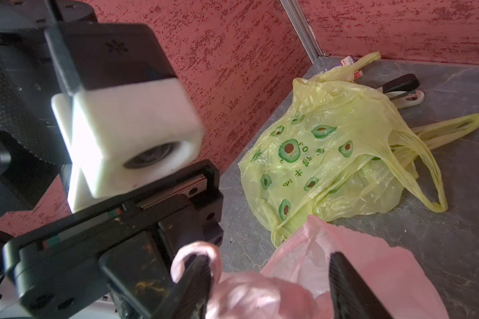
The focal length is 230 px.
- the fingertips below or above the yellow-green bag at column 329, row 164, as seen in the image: Below
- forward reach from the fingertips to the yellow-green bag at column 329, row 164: 0.347 m
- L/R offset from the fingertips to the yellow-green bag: Right 0.131 m
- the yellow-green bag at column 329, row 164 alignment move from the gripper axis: Right 0.131 m, down 0.173 m
